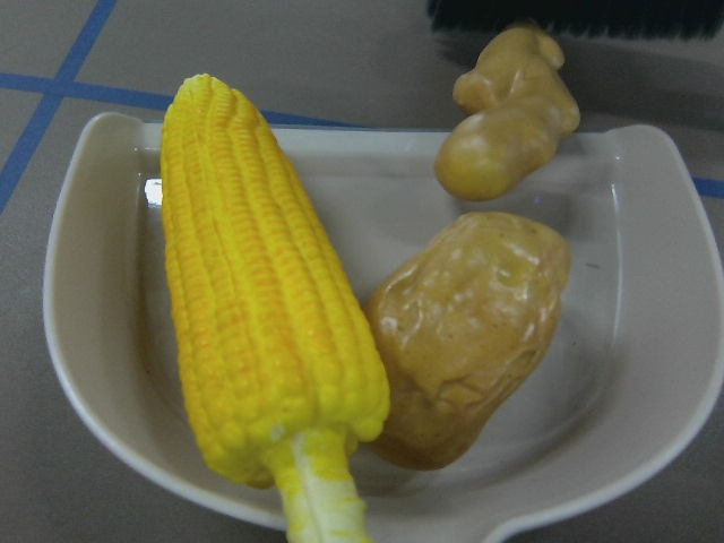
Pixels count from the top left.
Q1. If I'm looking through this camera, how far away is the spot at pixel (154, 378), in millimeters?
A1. 194 millimeters

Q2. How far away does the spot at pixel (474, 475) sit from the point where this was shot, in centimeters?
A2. 19 centimeters

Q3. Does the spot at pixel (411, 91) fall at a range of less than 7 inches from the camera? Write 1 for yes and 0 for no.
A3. 0

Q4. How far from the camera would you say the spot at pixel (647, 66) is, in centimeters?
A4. 29 centimeters

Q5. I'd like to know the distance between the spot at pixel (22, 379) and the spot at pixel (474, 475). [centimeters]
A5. 18 centimeters

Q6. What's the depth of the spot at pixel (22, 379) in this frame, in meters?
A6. 0.20 meters

